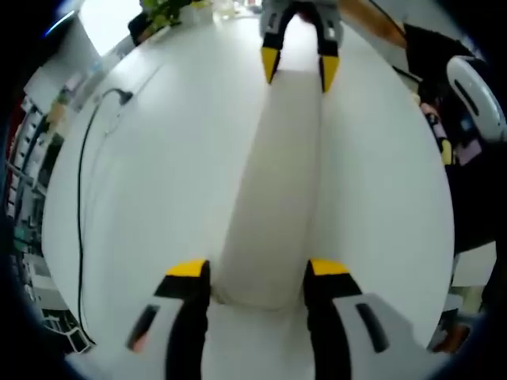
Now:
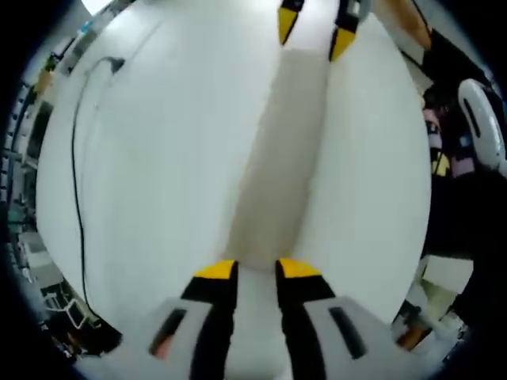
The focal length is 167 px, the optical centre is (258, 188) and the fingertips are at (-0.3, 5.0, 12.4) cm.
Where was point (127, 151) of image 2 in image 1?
[132, 173]
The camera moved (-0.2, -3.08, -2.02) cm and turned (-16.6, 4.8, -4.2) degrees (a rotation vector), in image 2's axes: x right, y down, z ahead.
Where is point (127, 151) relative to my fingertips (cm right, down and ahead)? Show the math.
In image 1: (132, 173)
Lens distortion: too large to triangulate
Estimated depth: about 16.2 cm
Right of the camera: about -17.0 cm
Down from the camera: about -4.8 cm
Offset = (right, down, depth) - fingertips = (-17.0, -4.8, 16.2) - (-0.3, 5.0, 12.4) = (-16.7, -9.8, 3.8) cm
Would closing now pinch that exact spot? no
